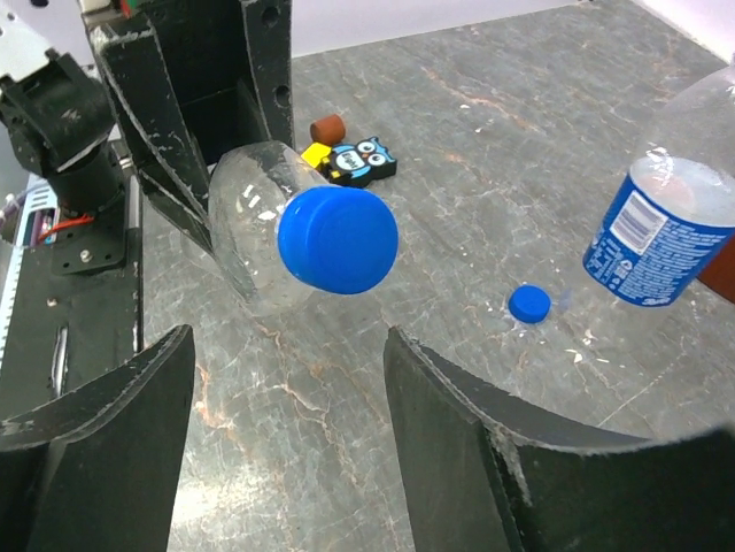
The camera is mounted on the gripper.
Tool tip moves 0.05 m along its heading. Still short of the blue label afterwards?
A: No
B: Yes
B
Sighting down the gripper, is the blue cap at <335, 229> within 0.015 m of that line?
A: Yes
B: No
B
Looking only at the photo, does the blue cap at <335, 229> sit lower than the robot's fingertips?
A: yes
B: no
B
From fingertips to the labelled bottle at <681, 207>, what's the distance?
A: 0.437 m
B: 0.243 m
B
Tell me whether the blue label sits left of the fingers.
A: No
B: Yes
A
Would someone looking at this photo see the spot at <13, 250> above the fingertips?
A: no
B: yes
B
